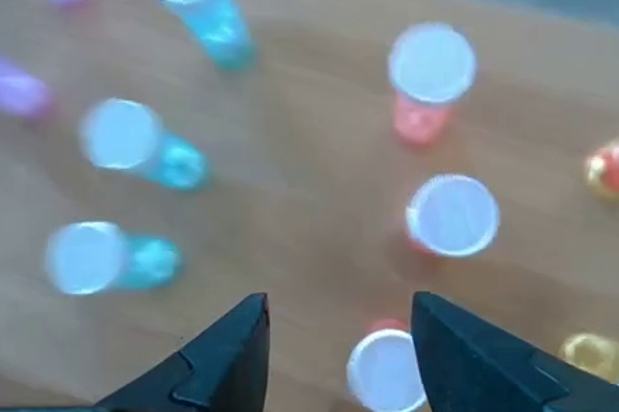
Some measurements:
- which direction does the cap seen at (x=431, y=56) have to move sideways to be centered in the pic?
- left
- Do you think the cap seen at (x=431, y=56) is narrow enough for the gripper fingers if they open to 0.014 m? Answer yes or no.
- no
